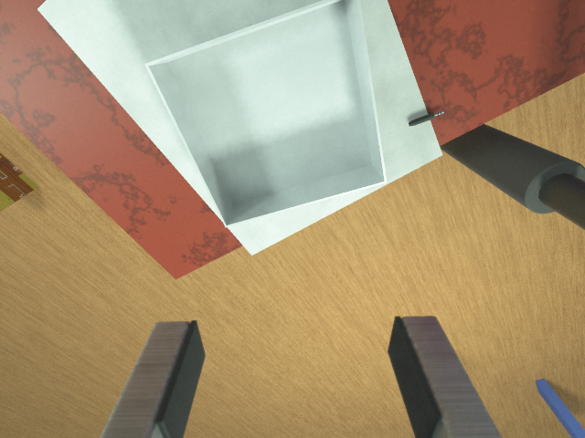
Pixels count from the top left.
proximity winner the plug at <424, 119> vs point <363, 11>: Point <363, 11>
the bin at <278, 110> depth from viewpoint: 40.4 centimetres
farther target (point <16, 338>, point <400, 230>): Point <16, 338>
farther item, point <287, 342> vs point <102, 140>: Point <287, 342>
